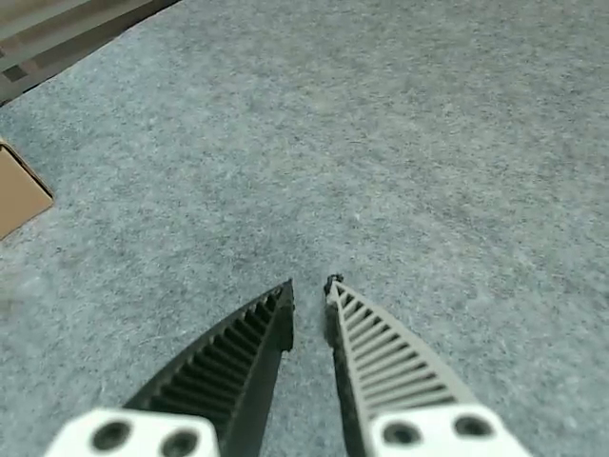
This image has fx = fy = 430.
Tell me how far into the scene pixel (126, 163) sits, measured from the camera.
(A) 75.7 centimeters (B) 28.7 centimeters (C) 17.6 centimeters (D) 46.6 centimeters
B
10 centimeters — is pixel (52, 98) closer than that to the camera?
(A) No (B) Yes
A
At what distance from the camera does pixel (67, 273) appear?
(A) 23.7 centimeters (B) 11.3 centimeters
A
